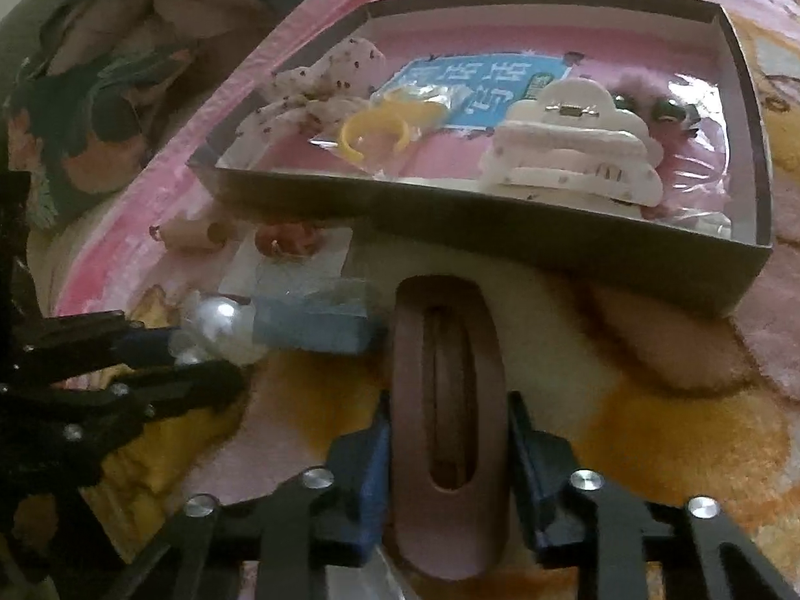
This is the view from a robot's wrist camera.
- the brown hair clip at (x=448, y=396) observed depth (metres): 0.113
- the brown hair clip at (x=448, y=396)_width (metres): 0.031
